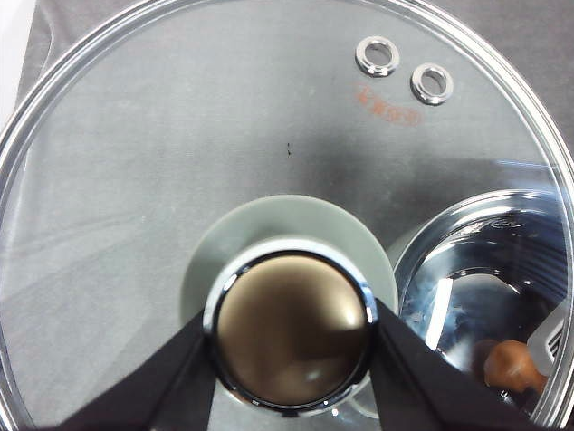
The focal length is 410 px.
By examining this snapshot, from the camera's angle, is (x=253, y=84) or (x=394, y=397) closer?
(x=394, y=397)

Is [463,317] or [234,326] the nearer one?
[234,326]

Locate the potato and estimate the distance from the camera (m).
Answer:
(510, 362), 0.338 m

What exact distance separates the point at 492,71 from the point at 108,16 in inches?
22.68

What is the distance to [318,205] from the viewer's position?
0.403 feet

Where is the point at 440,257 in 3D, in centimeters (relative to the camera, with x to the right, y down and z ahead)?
(15.0, 4.1, 39.9)

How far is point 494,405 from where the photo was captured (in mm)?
70

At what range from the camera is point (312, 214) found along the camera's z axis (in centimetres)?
12.2

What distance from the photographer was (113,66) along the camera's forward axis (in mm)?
569

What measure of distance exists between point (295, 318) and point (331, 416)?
378mm

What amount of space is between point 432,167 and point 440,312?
7.27 inches

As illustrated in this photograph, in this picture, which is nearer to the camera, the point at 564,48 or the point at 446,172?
the point at 446,172

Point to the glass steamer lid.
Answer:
(224,115)

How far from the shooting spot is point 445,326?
0.409 metres

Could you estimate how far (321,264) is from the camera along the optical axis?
0.102 metres

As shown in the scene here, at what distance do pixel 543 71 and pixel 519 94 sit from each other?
0.443 metres

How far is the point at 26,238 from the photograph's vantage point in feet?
1.651

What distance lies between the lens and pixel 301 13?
1.885 feet

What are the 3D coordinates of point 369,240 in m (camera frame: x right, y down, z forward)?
(0.026, 0.008, 0.129)
